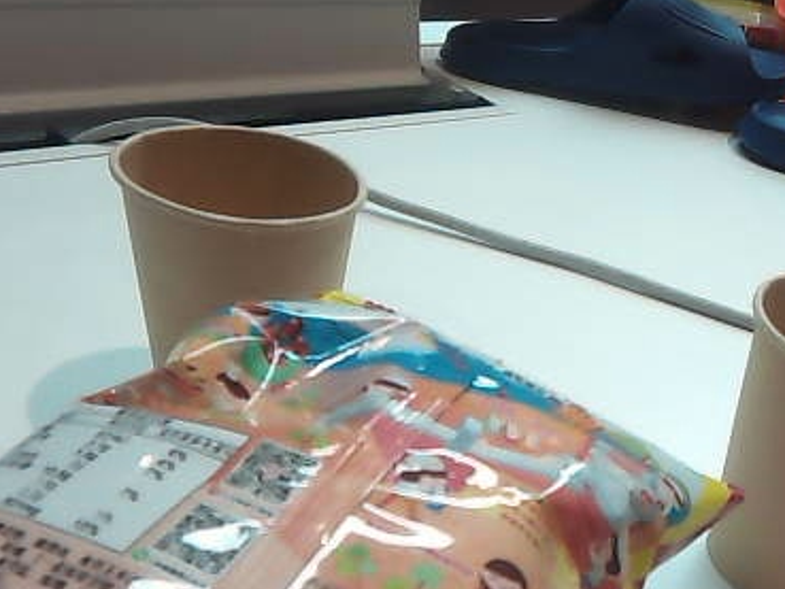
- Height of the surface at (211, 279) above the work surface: 0.073 m
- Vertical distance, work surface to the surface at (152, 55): 0.018 m
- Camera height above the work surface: 0.210 m
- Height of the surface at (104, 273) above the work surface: 0.000 m
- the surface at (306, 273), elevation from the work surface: 0.074 m
